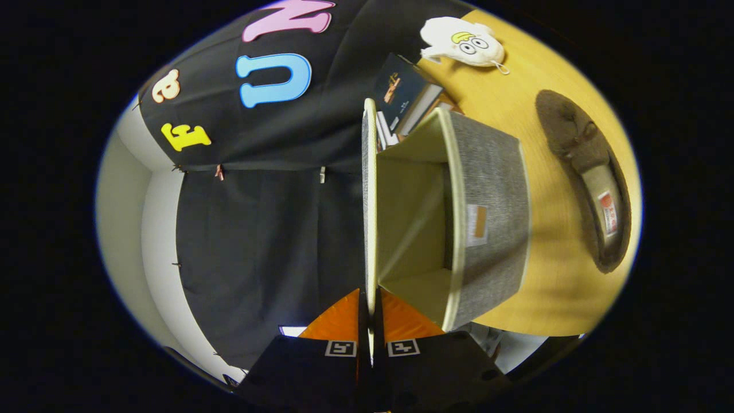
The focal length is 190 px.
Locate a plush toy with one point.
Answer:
(461, 43)

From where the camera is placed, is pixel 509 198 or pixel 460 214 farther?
pixel 509 198

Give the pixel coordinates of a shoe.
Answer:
[590, 178]

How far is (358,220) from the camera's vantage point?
1.093 meters

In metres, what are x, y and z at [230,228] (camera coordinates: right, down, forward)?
(-0.831, 0.096, 0.882)

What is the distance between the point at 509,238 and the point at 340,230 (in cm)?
95.5

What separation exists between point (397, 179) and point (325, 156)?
2.705 ft

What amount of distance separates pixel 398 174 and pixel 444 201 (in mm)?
122

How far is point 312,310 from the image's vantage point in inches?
35.57

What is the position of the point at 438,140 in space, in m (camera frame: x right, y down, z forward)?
(0.092, -0.116, 0.229)

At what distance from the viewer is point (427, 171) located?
35.7 centimetres

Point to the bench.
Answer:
(550, 287)

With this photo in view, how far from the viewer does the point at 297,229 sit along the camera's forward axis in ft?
3.299

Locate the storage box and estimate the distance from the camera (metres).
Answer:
[493, 212], 0.160 metres

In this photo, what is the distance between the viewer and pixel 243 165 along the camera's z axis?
3.120 feet

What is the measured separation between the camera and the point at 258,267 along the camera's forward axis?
0.886m

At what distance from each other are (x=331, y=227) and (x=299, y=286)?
1.426ft

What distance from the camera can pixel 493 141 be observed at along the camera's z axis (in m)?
0.168

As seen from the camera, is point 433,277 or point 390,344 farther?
point 433,277

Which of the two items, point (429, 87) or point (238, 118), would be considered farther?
point (238, 118)

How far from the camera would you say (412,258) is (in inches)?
13.56
